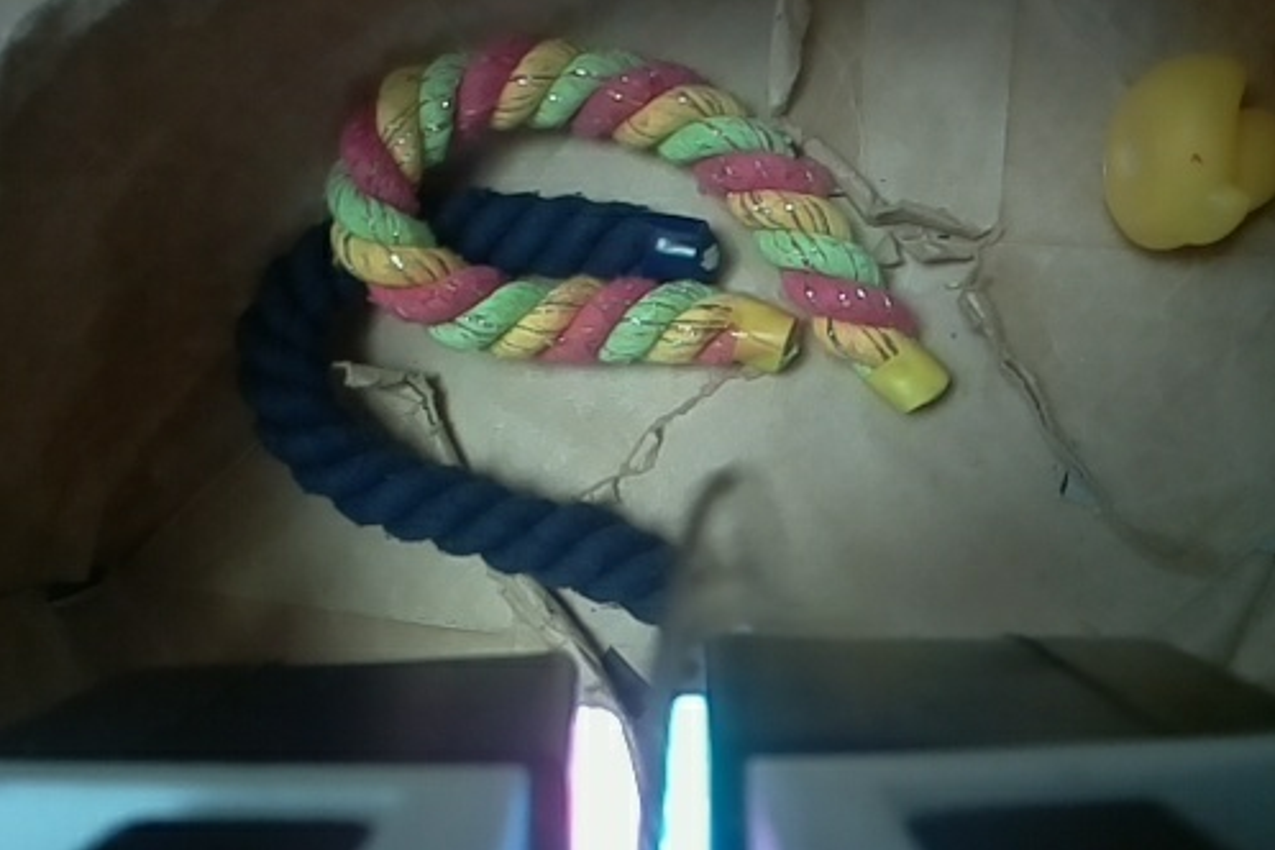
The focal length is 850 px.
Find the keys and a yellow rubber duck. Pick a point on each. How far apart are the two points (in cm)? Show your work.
Keys: pixel (710, 536), depth ≈ 18.2 cm
Yellow rubber duck: pixel (1199, 152), depth ≈ 14.0 cm
Offset across the image ≈ 10.8 cm
Depth offset = 18.2 - 14.0 = 4.2 cm
Straight-line distance = √(offset across the image² + depth offset²) = √(10.8² + 4.2²) = 11.6 cm
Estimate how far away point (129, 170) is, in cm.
14.8
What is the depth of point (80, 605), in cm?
19.4
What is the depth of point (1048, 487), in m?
0.17
